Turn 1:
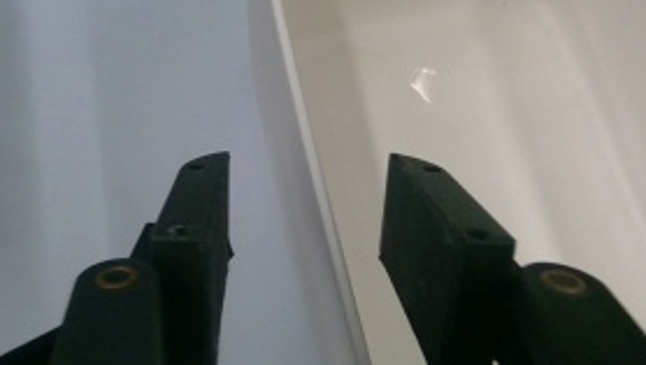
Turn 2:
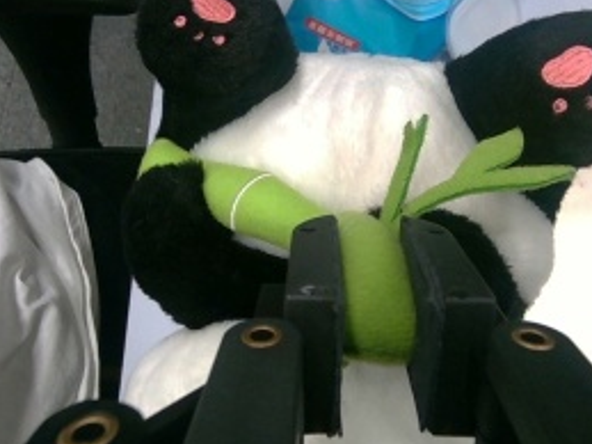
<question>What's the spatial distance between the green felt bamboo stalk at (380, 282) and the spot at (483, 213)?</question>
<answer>Approx. 0.057 meters.</answer>
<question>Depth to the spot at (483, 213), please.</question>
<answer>Approx. 0.132 meters.</answer>
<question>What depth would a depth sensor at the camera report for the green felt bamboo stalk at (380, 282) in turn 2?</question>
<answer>Approx. 0.089 meters.</answer>
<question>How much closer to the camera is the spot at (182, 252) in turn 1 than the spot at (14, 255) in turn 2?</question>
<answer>0.320 meters.</answer>
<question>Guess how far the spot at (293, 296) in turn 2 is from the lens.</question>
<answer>Approx. 0.075 meters.</answer>
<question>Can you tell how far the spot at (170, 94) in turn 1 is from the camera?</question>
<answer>Approx. 0.240 meters.</answer>
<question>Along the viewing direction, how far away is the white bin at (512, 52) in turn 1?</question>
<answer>Approx. 0.270 meters.</answer>
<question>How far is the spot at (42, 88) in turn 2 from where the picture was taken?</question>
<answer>Approx. 0.539 meters.</answer>
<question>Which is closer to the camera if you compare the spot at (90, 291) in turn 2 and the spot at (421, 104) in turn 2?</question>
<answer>The spot at (421, 104) in turn 2.</answer>
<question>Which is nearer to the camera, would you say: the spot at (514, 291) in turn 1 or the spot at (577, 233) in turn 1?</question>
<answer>The spot at (514, 291) in turn 1.</answer>
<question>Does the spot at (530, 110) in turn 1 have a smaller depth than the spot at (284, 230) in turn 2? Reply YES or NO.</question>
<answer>NO.</answer>
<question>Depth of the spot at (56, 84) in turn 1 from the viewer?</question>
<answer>Approx. 0.232 meters.</answer>
